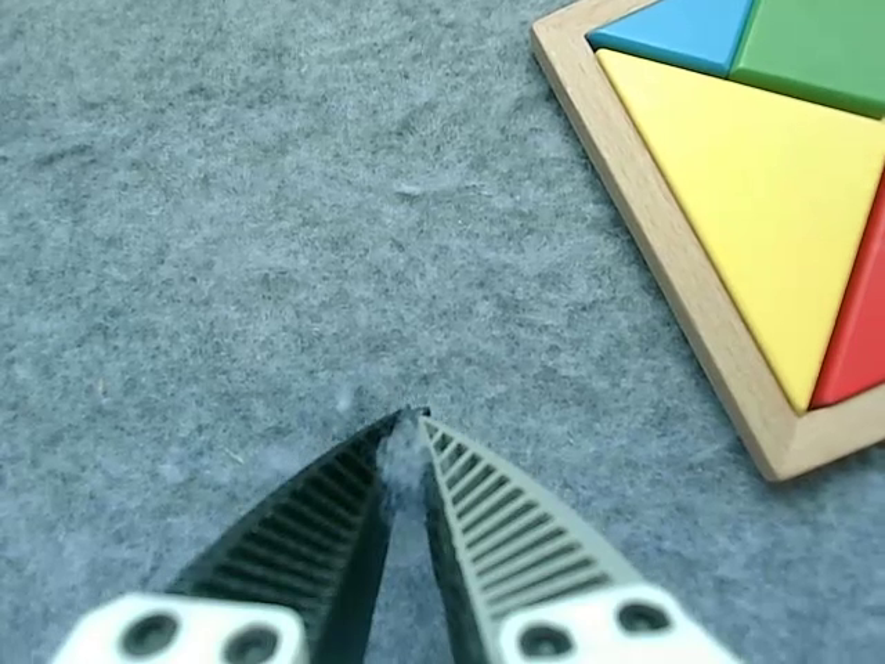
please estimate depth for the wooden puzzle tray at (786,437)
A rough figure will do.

about 0.13 m

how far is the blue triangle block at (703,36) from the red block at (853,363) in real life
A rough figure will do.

about 0.08 m

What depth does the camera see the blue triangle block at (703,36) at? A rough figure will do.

about 0.15 m

